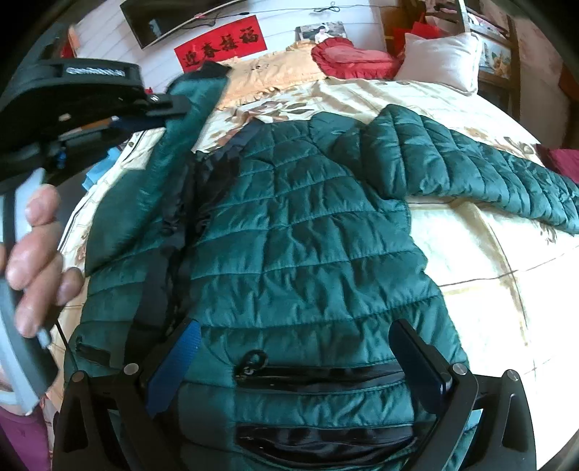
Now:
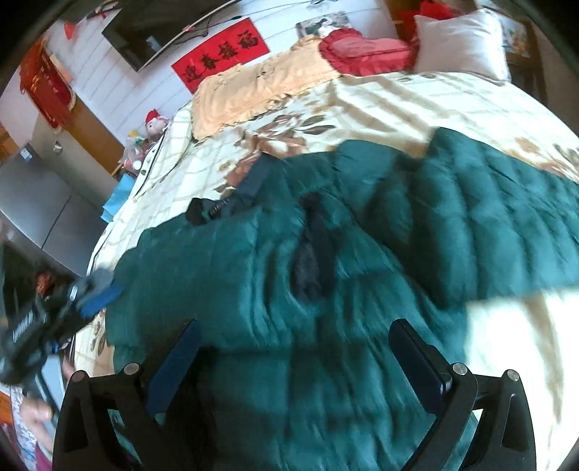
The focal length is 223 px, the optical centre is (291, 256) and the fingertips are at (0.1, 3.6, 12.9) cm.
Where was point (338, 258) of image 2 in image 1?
[308, 171]
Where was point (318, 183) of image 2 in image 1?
[297, 135]
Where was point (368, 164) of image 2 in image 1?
[335, 124]
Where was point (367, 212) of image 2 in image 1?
[330, 148]
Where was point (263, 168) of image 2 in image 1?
[253, 128]
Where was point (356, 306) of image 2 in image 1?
[321, 198]
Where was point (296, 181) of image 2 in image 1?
[280, 135]
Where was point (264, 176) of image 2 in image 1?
[254, 132]
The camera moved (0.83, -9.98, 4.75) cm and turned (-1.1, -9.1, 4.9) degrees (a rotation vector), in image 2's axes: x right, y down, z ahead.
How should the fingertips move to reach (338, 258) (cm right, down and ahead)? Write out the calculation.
Same point in image 1: (308, 171)
Lens distortion: small
Without the rotation = (308, 171) rotated by (1.1, 9.1, -4.9) degrees = (337, 161)
Parallax in y = 161 - 258 = -97 px
Pixels from centre = 161 - 256 = -95 px
Depth = (focal length · move down - pixels from centre · move ahead) / parallax = (223 · (-9.98) - (-95) · 4.75) / (-97) = (-2225.54 - (-451.25)) / (-97) = -1774.29 / (-97) = 18.3 cm
Right of the camera = (x - centre x) · depth / focal length = (338 - 291) · 18.3 / 223 = 3.9 cm
Down from the camera = (y - centre y) · depth / focal length = (258 - 256) · 18.3 / 223 = 0.2 cm
From the fingertips = (right, down, depth) - fingertips = (3.9, 0.2, 18.3) - (0.1, 3.6, 12.9) = (3.8, -3.4, 5.4) cm
Between the fingers? no
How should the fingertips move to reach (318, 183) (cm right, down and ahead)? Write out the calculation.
Same point in image 1: (297, 135)
Lens distortion: too large to triangulate
Depth ≈ 22.5 cm
Right of the camera ≈ 2.9 cm
Down from the camera ≈ -7.8 cm
From the fingertips = (right, down, depth) - fingertips = (2.9, -7.8, 22.5) - (0.1, 3.6, 12.9) = (2.8, -11.4, 9.6) cm
Between the fingers? no
